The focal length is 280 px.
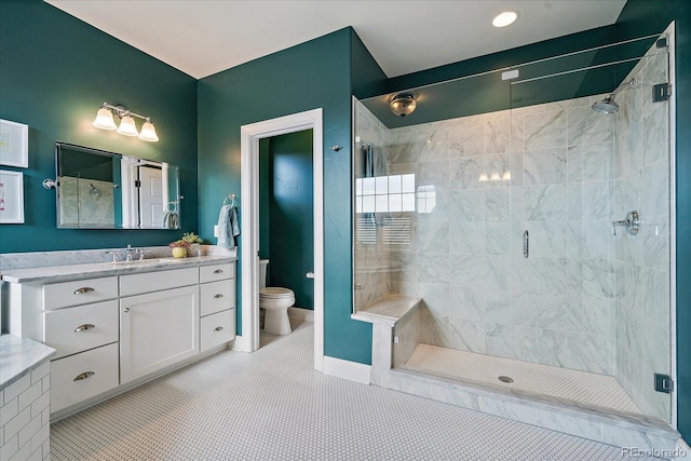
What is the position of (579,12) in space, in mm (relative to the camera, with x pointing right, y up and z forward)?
(1640, 1530, 1982)

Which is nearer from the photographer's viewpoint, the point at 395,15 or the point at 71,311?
the point at 71,311

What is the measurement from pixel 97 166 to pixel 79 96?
0.51 metres

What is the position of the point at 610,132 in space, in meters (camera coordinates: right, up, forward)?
(1.96, 0.73, 2.09)

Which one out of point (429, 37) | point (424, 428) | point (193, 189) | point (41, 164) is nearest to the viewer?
point (424, 428)

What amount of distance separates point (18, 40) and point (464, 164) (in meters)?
3.31

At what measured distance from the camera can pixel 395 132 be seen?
106 inches

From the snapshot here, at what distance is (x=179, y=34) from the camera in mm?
2217

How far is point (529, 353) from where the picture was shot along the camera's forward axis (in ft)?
7.68

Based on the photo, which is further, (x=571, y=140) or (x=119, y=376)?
(x=571, y=140)

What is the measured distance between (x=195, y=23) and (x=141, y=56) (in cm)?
75

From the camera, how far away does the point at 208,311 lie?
239cm

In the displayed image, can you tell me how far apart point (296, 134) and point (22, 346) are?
120 inches

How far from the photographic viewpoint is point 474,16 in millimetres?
2035

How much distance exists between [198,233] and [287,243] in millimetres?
1137

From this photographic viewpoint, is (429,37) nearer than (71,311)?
No

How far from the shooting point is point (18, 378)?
112 cm

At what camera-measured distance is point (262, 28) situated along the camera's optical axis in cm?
215

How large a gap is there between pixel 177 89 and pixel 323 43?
5.03ft

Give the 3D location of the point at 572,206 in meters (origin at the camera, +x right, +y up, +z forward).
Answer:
(1.79, 0.19, 2.23)

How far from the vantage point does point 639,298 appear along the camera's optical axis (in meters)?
1.73

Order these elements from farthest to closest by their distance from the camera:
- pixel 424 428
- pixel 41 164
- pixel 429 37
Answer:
pixel 429 37 > pixel 41 164 > pixel 424 428

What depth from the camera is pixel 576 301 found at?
7.34 feet
